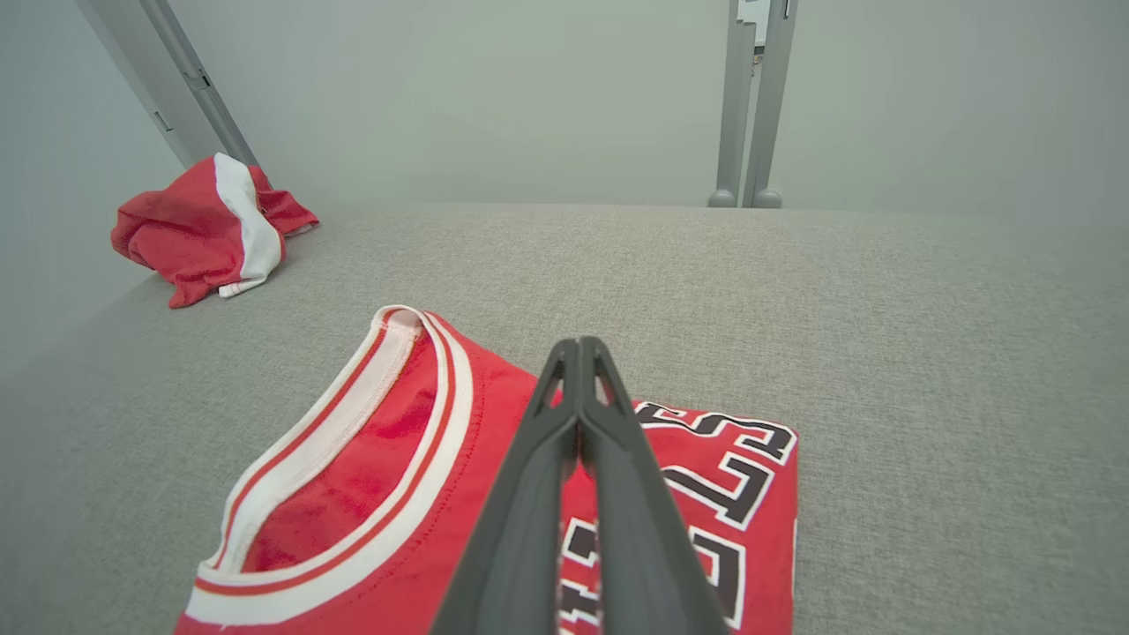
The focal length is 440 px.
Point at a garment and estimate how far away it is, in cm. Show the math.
Pixel: (201, 230)
Edges: (160, 275), (265, 175)
Size in the image = √((265 − 160)² + (275 − 175)²) = 145 px
Real size ≈ 14.0 cm
Depth = focal length × real size / size in the image = 440 × 14.0 / 145 = 42.5 cm
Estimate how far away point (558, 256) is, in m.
0.35
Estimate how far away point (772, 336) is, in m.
0.26
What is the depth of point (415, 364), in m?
0.22
